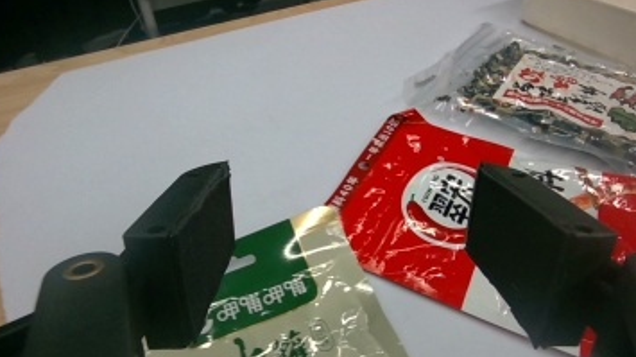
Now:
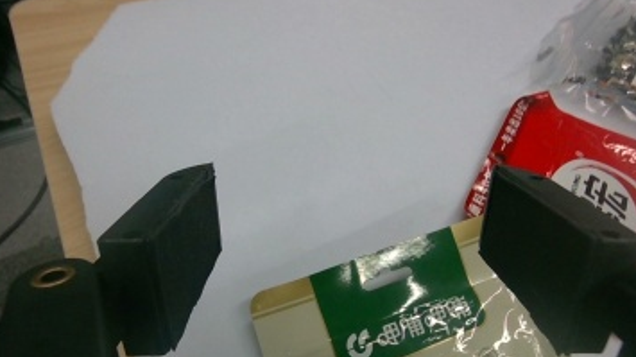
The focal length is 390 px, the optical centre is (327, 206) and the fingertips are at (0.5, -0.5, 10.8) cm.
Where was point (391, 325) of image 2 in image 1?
[231, 304]
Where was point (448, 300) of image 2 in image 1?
[287, 281]
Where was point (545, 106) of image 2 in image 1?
[414, 122]
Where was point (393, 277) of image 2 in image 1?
[238, 263]
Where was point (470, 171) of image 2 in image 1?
[337, 178]
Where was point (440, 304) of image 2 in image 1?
[279, 285]
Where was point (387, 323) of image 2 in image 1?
[228, 302]
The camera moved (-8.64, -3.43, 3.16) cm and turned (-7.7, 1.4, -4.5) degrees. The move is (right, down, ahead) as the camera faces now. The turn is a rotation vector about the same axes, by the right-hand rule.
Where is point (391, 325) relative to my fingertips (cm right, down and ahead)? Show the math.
In image 1: (231, 304)
Lens distortion: small
Corrected for the turn = (231, 304) rotated by (7.7, -1.4, 4.5) degrees = (218, 242)
Shift in x = 218 - 391 = -173 px
Pixels from centre = 218 - 327 = -109 px
Depth = (focal length * move right - pixels from centre * move ahead) / shift = (390 * (-8.64) - (-109) * 3.16) / (-173) = (-3369.6 - (-344.44)) / (-173) = -3025.16 / (-173) = 17.5 cm
Right of the camera = (x - centre x) * depth / focal length = (391 - 327) * 17.5 / 390 = 2.9 cm
Down from the camera = (y - centre y) * depth / focal length = (325 - 206) * 17.5 / 390 = 5.3 cm
From the fingertips = (right, down, depth) - fingertips = (2.9, 5.3, 17.5) - (0.5, -0.5, 10.8) = (2.4, 5.8, 6.7) cm
Is that point where the fingertips would close? no
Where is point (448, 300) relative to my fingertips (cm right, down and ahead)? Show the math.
In image 1: (287, 281)
Lens distortion: small
Corrected for the turn = (287, 281) rotated by (7.7, -1.4, 4.5) degrees = (274, 224)
Shift in x = 274 - 448 = -174 px
Pixels from centre = 274 - 327 = -53 px
Depth = (focal length * move right - pixels from centre * move ahead) / shift = (390 * (-8.64) - (-53) * 3.16) / (-174) = (-3369.6 - (-167.48)) / (-174) = -3202.12 / (-174) = 18.4 cm
Right of the camera = (x - centre x) * depth / focal length = (448 - 327) * 18.4 / 390 = 5.7 cm
Down from the camera = (y - centre y) * depth / focal length = (300 - 206) * 18.4 / 390 = 4.4 cm
From the fingertips = (right, down, depth) - fingertips = (5.7, 4.4, 18.4) - (0.5, -0.5, 10.8) = (5.2, 4.9, 7.6) cm
Is that point where the fingertips would close? no
